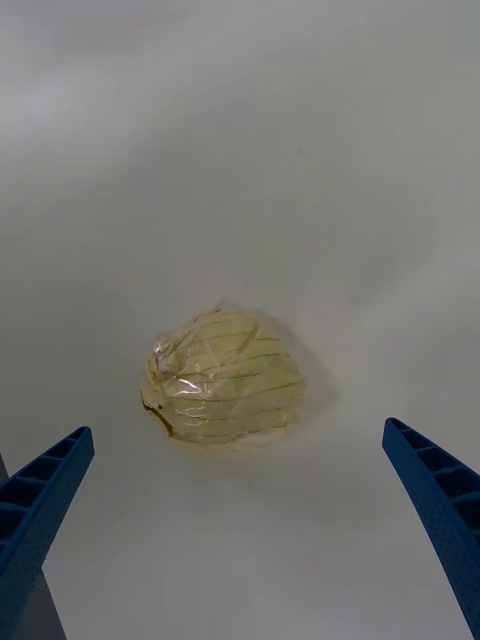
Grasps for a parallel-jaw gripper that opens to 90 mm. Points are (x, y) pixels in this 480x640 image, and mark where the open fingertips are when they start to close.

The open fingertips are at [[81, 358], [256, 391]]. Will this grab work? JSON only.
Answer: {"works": false, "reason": "finger_hits_object"}

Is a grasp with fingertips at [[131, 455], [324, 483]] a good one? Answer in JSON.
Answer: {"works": false, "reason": "slips"}

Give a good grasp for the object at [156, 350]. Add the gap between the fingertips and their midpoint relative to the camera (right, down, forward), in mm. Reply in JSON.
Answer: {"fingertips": [[218, 290], [238, 469]], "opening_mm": 78, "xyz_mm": [-3, 24, 172]}

